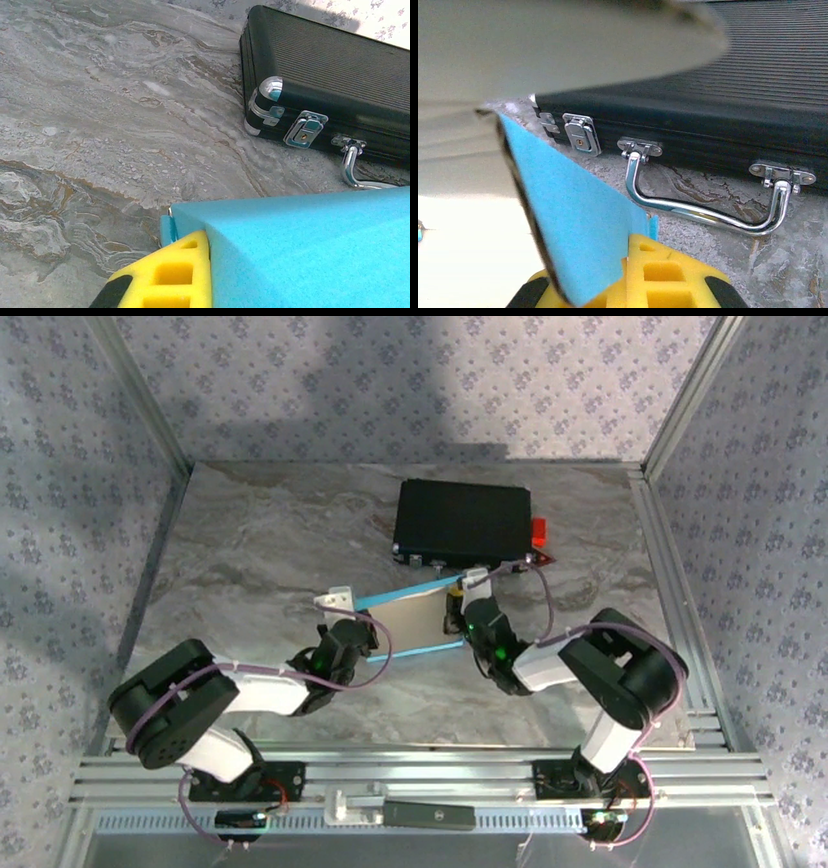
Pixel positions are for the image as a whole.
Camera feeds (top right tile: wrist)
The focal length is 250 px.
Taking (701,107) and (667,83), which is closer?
(701,107)

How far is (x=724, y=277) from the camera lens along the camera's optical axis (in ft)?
0.209

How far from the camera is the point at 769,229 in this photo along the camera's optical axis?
0.488ft

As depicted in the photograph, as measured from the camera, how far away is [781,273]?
0.142 m

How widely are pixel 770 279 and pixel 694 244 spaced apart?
0.045m

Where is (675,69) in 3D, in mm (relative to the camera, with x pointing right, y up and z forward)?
(39, 63, 188)

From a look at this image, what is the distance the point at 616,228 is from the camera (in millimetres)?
78

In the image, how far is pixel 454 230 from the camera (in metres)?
0.197

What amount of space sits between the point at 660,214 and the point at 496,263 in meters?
0.120

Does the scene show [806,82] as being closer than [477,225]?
Yes

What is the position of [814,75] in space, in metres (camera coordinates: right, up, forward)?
(0.120, 0.050, 0.157)

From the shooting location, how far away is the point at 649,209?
0.603 feet

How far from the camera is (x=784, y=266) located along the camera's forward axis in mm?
144

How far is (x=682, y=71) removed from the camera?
7.28 inches

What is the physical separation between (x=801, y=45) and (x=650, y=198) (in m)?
0.159

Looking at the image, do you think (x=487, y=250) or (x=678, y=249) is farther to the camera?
(x=487, y=250)

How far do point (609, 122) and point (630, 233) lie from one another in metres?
0.110
